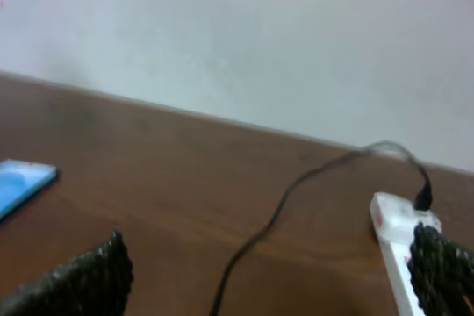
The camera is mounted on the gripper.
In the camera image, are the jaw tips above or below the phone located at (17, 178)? In the camera image, the jaw tips are below the phone located at (17, 178).
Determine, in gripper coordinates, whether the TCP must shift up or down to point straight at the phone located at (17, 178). In the end effector's frame, pointing straight at the phone located at (17, 178) requires the gripper to move down.
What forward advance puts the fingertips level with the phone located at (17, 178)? In the gripper's forward direction, the gap from the tips to the phone located at (17, 178) measures 238 mm.
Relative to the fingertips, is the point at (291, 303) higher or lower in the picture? The point at (291, 303) is lower in the picture.
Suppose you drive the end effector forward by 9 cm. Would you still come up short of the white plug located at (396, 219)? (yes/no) Yes
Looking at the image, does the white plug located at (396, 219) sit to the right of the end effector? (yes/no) Yes
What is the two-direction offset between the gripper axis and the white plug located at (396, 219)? The in-plane displacement from the gripper axis to the white plug located at (396, 219) amounts to 150 mm right and 129 mm down.
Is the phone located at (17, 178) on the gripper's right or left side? The side of the gripper that the phone located at (17, 178) is on is the left.
